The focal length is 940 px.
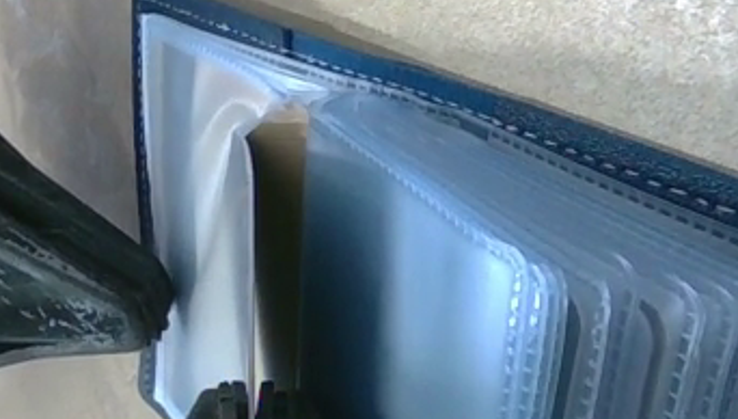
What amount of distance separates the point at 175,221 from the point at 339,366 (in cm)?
7.6

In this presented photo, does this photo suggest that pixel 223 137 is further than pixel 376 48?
Yes

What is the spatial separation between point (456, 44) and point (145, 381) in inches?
5.24

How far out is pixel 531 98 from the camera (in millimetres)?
124

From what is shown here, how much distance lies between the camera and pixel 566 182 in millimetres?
114

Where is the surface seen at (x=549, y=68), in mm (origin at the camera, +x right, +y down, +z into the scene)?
(22, -18, 121)

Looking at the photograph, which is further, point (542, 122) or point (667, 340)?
point (542, 122)

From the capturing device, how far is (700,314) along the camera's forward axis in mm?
91

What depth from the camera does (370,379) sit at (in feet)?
0.404

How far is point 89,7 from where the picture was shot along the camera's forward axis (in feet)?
0.759

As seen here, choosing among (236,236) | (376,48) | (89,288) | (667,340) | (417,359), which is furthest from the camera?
(89,288)

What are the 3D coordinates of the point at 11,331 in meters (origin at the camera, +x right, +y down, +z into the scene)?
(-0.080, 0.027, 0.202)

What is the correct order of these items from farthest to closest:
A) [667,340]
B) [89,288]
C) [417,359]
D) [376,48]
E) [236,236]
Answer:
[89,288], [236,236], [376,48], [417,359], [667,340]

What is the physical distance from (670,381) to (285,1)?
9.8 centimetres

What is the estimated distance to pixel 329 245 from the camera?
0.131 metres

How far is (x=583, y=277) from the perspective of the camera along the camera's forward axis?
0.092 metres

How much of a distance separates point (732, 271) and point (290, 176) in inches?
2.74

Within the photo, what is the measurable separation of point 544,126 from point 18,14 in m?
0.208

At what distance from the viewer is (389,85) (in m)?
0.143

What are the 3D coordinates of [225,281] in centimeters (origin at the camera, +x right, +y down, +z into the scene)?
(-2.8, 1.4, 17.6)

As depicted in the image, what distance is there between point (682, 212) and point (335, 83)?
0.061m

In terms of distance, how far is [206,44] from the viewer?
6.93 inches

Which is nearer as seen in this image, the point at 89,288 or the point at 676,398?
the point at 676,398
